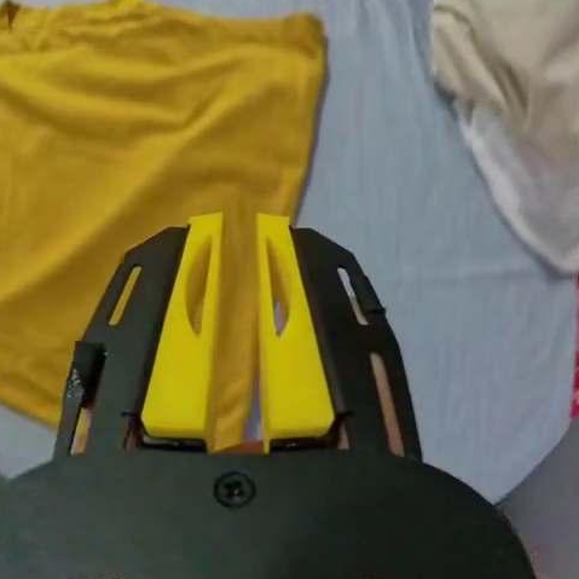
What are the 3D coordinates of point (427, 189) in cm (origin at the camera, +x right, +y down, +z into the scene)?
(14.8, -10.0, 33.1)

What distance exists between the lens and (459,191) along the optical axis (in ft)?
1.09

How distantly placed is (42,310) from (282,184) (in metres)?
0.28

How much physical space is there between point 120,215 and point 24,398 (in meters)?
0.24

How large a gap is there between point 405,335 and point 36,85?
520 millimetres

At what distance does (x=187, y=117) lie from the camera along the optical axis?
0.950 feet

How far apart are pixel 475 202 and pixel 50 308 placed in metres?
0.47

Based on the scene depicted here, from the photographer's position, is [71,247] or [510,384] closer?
[71,247]

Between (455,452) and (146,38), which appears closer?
(146,38)

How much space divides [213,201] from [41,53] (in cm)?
32.8

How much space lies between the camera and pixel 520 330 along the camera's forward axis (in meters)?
0.35

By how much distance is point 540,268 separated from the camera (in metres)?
0.35

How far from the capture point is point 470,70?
266mm

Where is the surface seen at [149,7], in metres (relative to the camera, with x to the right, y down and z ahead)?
(-0.160, -0.333, 0.284)

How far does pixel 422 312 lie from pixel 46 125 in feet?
1.53

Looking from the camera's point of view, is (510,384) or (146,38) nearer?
(146,38)

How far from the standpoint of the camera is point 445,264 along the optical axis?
336 mm

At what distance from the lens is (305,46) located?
30.1cm

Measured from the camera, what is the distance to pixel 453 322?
34.0cm

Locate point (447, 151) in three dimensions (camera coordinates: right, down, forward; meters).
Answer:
(0.179, -0.144, 0.331)

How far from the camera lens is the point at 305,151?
0.31 metres
